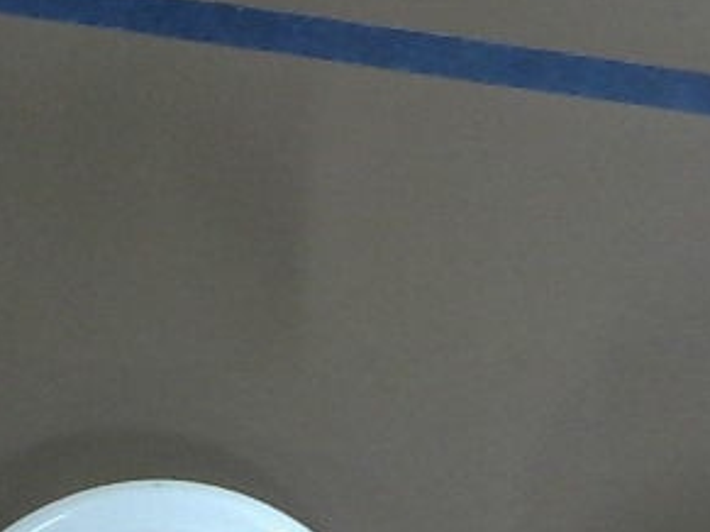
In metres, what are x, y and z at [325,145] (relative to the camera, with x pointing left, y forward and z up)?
(0.007, 0.255, 0.027)

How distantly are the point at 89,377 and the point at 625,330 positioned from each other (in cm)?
12.0

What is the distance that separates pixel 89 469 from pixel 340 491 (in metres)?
0.055

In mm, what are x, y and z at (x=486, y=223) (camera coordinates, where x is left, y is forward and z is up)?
(-30, 258, 10)

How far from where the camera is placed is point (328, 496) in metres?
0.255

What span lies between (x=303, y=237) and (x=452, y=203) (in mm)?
35

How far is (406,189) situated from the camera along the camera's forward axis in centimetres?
25.6

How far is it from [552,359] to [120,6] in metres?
0.126

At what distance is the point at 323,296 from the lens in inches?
10.04

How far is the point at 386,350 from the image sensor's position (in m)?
0.256

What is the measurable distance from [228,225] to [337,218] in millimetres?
25

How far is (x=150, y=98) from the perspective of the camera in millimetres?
251

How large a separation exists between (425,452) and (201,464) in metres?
0.050

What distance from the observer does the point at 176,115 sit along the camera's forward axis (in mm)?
251

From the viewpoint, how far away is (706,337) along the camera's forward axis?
26.3 centimetres

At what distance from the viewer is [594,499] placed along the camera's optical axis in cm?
26.1

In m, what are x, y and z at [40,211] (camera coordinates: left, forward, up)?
(0.070, 0.249, 0.012)

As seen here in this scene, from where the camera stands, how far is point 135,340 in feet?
0.824
